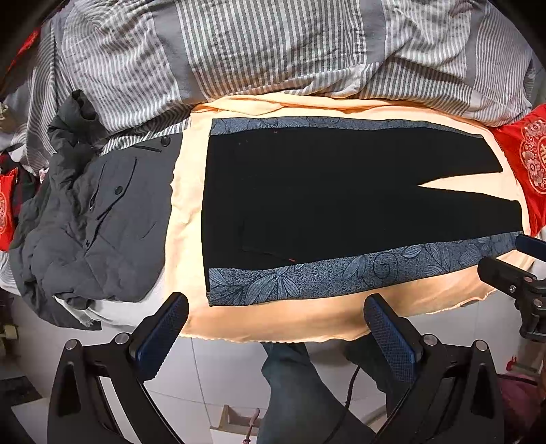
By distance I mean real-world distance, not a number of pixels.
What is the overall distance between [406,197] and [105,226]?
635 mm

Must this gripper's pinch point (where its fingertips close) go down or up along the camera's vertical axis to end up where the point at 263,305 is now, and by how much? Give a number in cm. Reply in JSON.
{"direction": "down", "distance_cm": 8.7}

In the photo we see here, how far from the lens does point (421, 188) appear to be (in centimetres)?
34.7

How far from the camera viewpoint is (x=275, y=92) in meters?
0.415

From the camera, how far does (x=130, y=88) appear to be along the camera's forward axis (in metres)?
0.319

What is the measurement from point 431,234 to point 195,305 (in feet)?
1.504

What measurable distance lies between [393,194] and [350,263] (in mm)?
160

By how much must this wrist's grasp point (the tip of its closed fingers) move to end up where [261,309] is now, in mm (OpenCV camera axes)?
(-22, 96, 206)

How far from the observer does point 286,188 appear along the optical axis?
351 mm

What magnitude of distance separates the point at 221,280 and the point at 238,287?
0.092 feet

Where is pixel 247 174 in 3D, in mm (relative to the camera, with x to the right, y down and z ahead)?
(-48, -100, 359)

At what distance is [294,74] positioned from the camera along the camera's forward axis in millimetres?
367

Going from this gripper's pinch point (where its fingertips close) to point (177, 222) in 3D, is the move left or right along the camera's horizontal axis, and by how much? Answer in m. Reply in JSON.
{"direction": "left", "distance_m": 0.175}

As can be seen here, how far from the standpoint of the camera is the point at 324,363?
77.0 cm

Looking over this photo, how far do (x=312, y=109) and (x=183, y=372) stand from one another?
1135 mm

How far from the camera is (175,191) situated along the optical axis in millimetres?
354

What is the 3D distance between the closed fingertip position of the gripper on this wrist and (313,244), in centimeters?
20.6

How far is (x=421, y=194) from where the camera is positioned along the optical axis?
13.47 inches

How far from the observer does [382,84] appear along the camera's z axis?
36.7 centimetres

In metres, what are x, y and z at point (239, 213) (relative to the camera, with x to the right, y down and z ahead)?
(-0.058, -0.030, 0.337)

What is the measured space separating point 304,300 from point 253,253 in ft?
0.373

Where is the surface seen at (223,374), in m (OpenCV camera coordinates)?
(-0.231, 0.636, 0.768)
